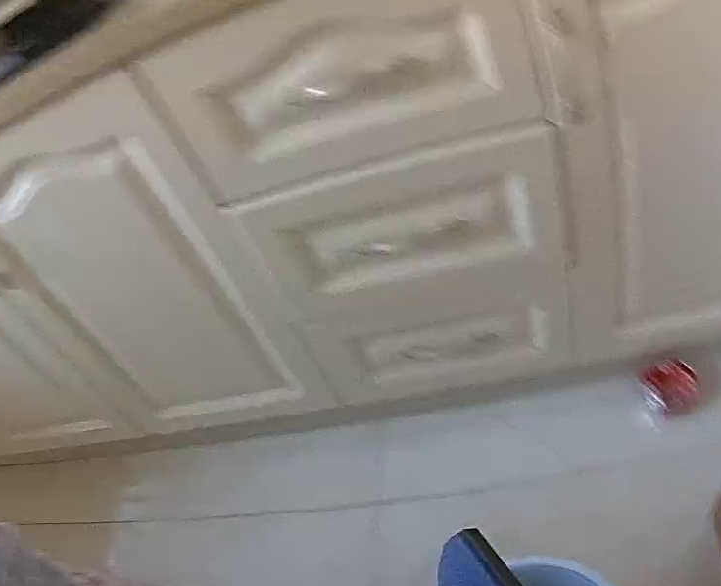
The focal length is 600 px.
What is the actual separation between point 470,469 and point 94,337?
0.66 m

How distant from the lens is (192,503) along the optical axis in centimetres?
108.2

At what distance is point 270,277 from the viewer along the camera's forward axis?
0.82 m

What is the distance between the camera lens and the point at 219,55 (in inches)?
22.98

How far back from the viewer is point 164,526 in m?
1.06

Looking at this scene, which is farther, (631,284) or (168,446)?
(168,446)

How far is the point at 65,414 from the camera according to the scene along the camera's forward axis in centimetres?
108.6

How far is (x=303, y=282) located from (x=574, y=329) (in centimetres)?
42.1

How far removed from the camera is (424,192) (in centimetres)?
71.8

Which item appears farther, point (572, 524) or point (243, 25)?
point (572, 524)

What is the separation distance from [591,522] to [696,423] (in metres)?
0.26

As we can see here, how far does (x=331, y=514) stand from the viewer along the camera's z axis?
3.248 feet

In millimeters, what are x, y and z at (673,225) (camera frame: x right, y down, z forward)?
(431, -100, 741)

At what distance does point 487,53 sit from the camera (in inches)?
23.15

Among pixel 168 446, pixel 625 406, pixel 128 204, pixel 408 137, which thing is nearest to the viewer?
pixel 408 137

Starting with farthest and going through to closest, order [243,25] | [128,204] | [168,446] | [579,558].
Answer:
[168,446] → [579,558] → [128,204] → [243,25]

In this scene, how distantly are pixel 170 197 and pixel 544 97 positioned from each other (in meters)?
0.46

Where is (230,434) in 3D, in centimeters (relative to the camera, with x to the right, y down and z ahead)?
(-25.2, 27.9, 115.2)

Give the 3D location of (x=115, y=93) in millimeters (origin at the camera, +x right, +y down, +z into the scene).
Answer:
(-256, -228, 604)

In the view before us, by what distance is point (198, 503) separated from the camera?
3.542ft

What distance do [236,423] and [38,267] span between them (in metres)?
0.49

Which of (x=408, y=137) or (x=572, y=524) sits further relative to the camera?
(x=572, y=524)

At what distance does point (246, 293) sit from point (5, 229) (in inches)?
14.01
